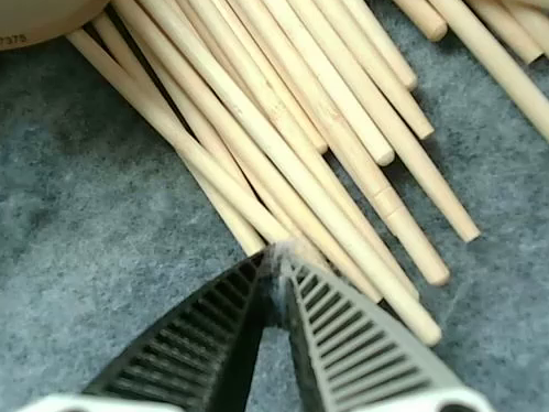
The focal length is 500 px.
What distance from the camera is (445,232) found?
0.121 metres

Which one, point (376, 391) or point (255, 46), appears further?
point (255, 46)

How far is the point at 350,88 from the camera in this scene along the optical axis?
0.413 feet

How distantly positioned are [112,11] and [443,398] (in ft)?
0.445

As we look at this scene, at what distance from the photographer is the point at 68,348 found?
152 millimetres

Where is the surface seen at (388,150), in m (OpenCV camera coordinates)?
(0.028, -0.014, 0.122)

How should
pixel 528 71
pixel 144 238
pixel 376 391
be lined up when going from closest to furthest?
pixel 376 391
pixel 528 71
pixel 144 238

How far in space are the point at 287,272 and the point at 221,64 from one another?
61 mm

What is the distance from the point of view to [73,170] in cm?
15.2

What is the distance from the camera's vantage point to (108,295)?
14.9cm

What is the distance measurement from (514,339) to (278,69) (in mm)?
91

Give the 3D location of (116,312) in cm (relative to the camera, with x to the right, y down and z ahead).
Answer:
(-4.6, 3.1, 14.9)

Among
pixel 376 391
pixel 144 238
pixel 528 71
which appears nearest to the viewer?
pixel 376 391

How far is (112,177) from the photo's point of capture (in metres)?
0.149

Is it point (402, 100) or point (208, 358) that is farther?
point (402, 100)

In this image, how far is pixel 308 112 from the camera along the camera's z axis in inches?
5.27

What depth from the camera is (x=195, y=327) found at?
0.338 feet

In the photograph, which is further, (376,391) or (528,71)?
(528,71)

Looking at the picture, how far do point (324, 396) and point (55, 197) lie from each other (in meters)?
0.107

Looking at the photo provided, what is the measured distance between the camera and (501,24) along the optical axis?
0.388 ft

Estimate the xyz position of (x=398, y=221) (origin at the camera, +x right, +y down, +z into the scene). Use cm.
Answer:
(3.1, 0.4, 12.2)

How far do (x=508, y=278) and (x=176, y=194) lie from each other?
0.297 ft

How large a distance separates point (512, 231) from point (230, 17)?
0.303 feet
